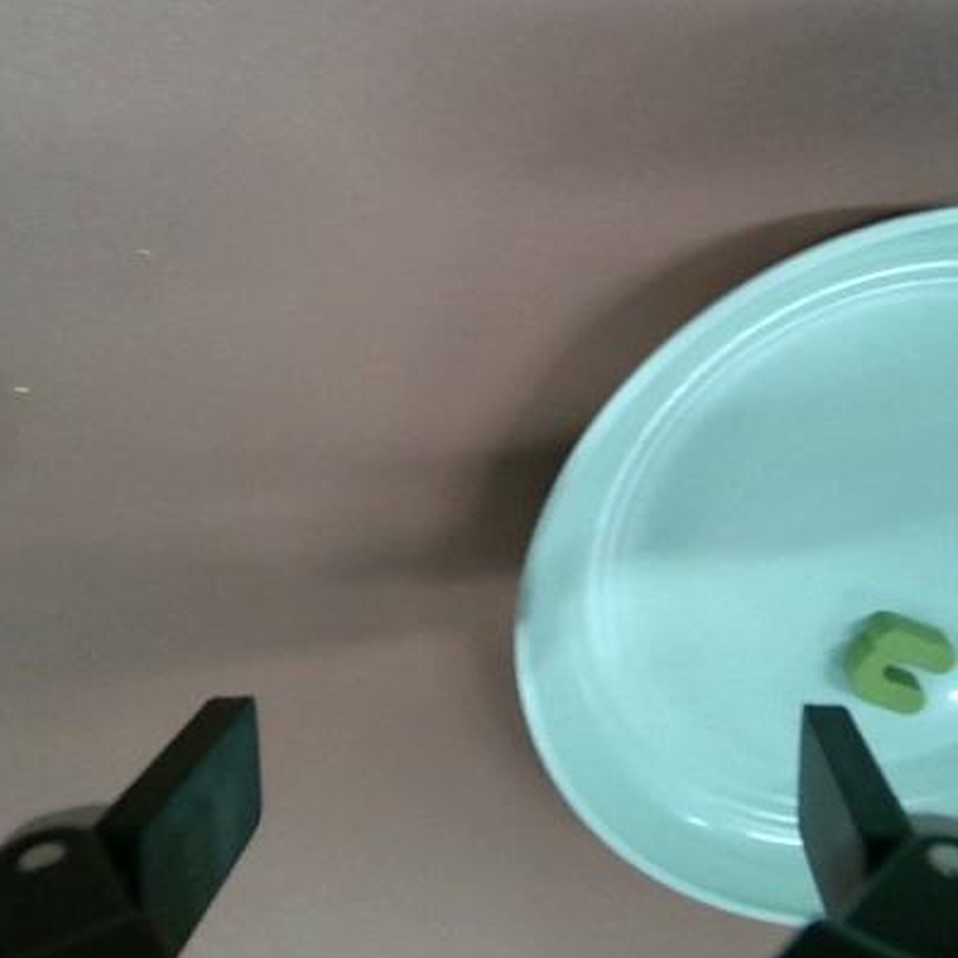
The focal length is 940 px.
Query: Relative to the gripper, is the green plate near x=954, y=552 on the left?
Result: no
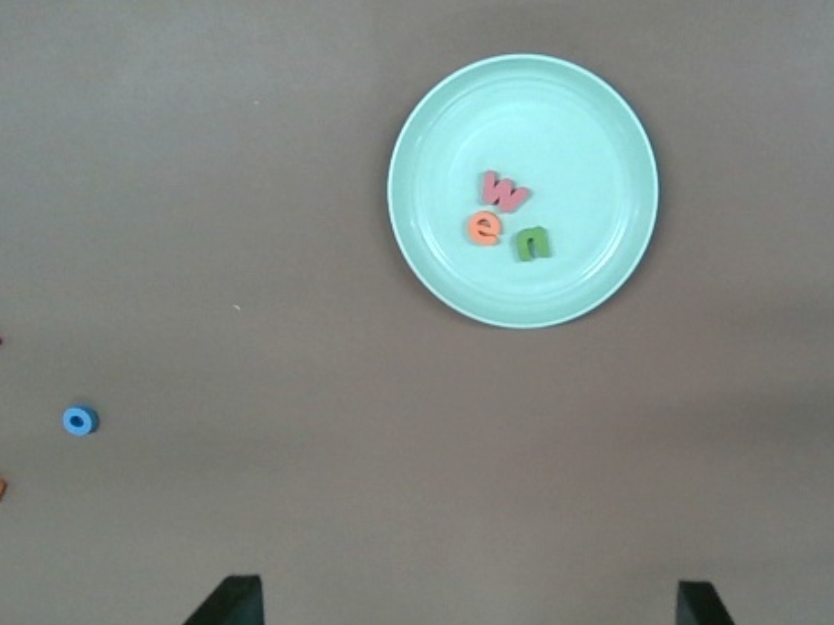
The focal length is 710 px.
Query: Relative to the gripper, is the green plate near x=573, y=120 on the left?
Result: no
